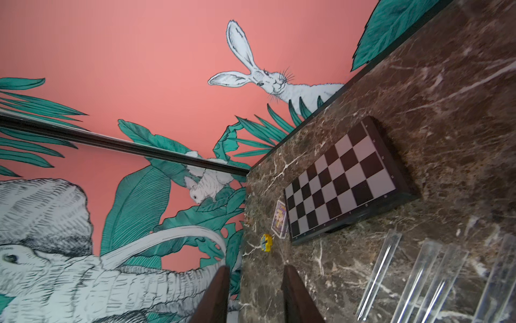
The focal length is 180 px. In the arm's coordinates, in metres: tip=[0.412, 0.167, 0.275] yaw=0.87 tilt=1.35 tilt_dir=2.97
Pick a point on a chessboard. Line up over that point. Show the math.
Chessboard: pixel (353, 185)
Going straight down, the gripper lands at: (491, 278)
Error right in the image ≈ -0.096 m
Error up in the image ≈ 0.131 m
Image right, in the arm's axes = (cos(yaw), sin(yaw)) = (cos(0.87), sin(0.87)) = (0.645, 0.764)
Image up, in the arm's axes = (-sin(yaw), cos(yaw)) = (-0.764, 0.645)
Move = error right × image right + error up × image up = -0.096 × (0.645, 0.764) + 0.131 × (-0.764, 0.645) = (-0.162, 0.011) m
Goal = tip + move = (0.412, 0.167) + (-0.162, 0.011) = (0.250, 0.178) m
Distance to move = √((-0.162)² + 0.011²) = 0.162 m
Lined up already (within 0.02 m)? 0.162 ≥ 0.02, so no
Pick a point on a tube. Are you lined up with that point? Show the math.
Tube: pixel (393, 237)
Going straight down, the gripper lands at: (491, 278)
Error right in the image ≈ -0.079 m
Error up in the image ≈ 0.051 m
Image right, in the arm's axes = (cos(yaw), sin(yaw)) = (cos(0.87), sin(0.87)) = (0.645, 0.764)
Image up, in the arm's axes = (-sin(yaw), cos(yaw)) = (-0.764, 0.645)
Move = error right × image right + error up × image up = -0.079 × (0.645, 0.764) + 0.051 × (-0.764, 0.645) = (-0.090, -0.027) m
Goal = tip + move = (0.412, 0.167) + (-0.090, -0.027) = (0.322, 0.140) m
Distance to move = √((-0.090)² + (-0.027)²) = 0.094 m
Lined up (within 0.02 m)? 0.094 ≥ 0.02, so no
